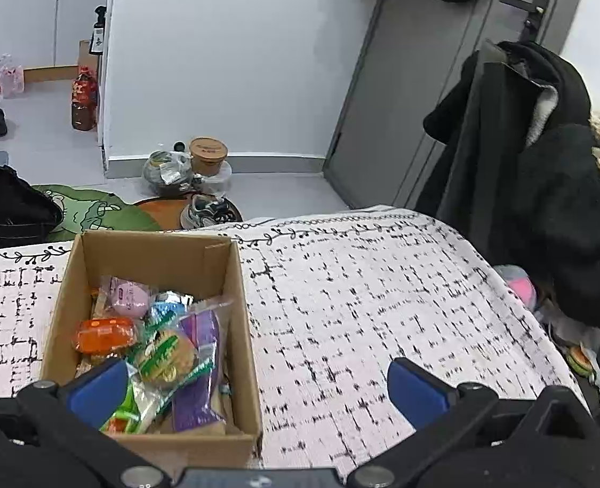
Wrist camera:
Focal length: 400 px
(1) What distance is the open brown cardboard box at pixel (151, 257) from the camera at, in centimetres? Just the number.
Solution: 37.2
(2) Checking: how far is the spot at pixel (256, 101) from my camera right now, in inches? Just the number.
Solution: 57.2
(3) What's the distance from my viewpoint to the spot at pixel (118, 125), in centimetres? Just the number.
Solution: 128.3
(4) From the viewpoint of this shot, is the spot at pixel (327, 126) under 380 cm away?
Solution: Yes.
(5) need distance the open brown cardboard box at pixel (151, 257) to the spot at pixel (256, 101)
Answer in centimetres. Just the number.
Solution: 121.7
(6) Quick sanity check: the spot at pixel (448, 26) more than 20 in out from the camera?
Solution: Yes.
